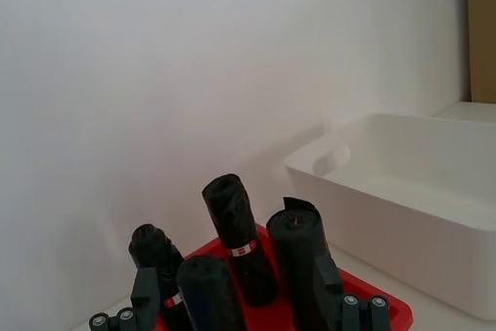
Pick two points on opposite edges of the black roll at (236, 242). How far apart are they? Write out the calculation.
Actual span ≈ 3.9 cm
Edges: (224, 247), (257, 234)
Span in the image = √((257 − 224)² + (247 − 234)²) = 35 px
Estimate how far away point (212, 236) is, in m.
0.597
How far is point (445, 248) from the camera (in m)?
0.345
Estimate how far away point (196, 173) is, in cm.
56.4
